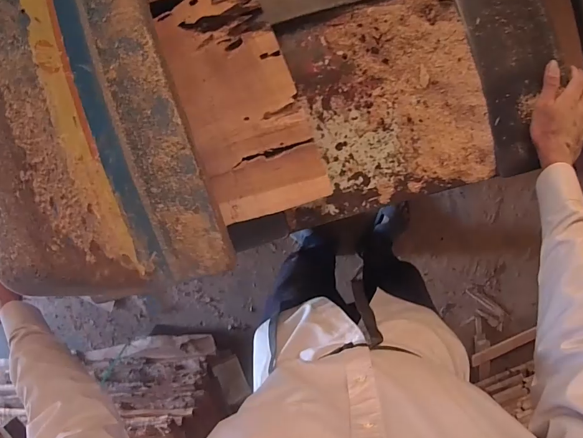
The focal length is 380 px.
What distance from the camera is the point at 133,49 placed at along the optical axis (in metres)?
0.31

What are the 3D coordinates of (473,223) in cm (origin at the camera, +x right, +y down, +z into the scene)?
(73.3, 0.5, 141.9)

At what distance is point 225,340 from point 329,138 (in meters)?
1.56

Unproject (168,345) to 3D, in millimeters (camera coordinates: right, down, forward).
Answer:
(-500, 511, 1439)

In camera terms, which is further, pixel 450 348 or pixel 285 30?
pixel 450 348

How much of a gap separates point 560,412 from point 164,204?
41.1 cm

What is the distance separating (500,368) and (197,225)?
1763 millimetres

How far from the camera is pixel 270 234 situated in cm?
52.4

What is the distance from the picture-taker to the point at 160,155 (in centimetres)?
33.6

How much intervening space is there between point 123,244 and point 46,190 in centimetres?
9.5

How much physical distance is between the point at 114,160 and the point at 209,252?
0.414 feet

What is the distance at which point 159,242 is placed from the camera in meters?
0.35

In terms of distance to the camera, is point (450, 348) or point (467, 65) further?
point (450, 348)

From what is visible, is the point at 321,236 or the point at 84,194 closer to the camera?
the point at 84,194

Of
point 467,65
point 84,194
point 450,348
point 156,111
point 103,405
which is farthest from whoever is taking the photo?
point 450,348

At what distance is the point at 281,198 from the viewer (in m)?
0.46

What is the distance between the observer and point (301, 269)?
3.193 ft

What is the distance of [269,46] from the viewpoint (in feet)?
1.37

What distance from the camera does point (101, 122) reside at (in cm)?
30.4

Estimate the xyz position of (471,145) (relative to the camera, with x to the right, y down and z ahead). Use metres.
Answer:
(0.245, -0.105, 0.475)

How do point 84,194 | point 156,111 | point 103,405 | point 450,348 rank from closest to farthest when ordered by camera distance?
point 84,194 → point 156,111 → point 103,405 → point 450,348

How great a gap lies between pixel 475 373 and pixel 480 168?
1.45m

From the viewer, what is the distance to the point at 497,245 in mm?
1446
